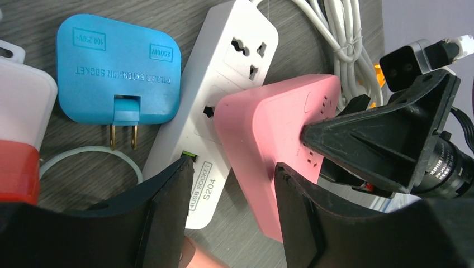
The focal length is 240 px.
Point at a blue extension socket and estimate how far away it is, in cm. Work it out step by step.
Pixel: (117, 73)
Endpoints: (104, 124), (129, 23)
Size in the image = sqrt((129 - 104)**2 + (124 - 23)**2) = 104 px
Physical size ~ 5.6 cm
Depth = focal length * physical size / size in the image = 240 * 5.6 / 104 = 12.9 cm
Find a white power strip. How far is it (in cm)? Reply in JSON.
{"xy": [235, 61], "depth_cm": 16.2}
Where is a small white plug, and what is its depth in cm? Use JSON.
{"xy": [463, 46], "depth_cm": 22.0}
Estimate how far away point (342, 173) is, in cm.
24.2
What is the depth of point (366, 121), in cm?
17.7
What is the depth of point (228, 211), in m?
0.225
